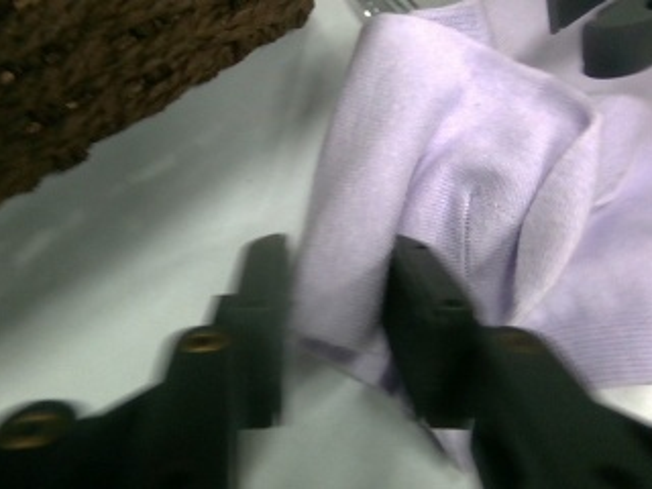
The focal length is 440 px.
<question>i need the depth for the spot at pixel (447, 451)</question>
<answer>Somewhere near 4.2 inches.</answer>
<question>i need the depth for the spot at pixel (180, 221)</question>
<answer>Somewhere near 4.3 inches.</answer>
<question>i need the depth for the spot at pixel (223, 155)</question>
<answer>Somewhere near 4.6 inches.</answer>
<question>i need the depth for the spot at pixel (121, 231)</question>
<answer>Somewhere near 4.2 inches.</answer>
<question>i need the depth for the spot at pixel (428, 180)</question>
<answer>Somewhere near 3.8 inches.</answer>
